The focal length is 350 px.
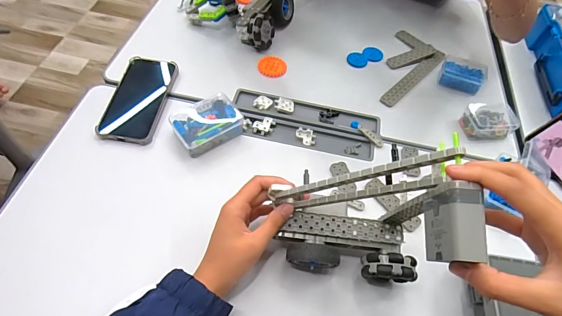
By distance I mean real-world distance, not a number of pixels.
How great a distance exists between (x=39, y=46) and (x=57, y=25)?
0.429 ft

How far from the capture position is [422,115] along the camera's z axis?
592 mm

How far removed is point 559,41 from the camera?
625 mm

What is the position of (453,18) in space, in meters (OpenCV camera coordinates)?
(0.378, -0.306, 0.771)

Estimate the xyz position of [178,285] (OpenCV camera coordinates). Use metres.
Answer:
(-0.105, 0.130, 0.361)

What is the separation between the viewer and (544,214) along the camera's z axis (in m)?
0.237

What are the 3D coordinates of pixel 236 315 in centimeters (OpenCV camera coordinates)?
(-5.0, 17.7, 39.6)

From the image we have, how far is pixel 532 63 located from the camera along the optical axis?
695 mm

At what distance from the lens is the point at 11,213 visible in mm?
446

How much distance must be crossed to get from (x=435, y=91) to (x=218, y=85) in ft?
1.239

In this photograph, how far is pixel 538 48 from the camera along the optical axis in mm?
698

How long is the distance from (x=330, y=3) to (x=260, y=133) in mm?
389

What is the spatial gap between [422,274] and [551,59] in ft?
1.622

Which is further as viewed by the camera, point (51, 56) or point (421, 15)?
point (51, 56)

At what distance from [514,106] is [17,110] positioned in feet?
4.977

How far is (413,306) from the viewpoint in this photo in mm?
420

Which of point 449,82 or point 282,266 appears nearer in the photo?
point 282,266

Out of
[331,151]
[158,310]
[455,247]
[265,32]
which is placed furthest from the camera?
[265,32]

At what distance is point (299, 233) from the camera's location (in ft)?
1.334

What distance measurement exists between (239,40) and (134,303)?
1.575 feet

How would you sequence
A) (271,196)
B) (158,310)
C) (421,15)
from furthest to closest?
(421,15), (271,196), (158,310)

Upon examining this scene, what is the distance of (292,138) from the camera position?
547 millimetres

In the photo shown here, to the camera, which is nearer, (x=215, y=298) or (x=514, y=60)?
(x=215, y=298)
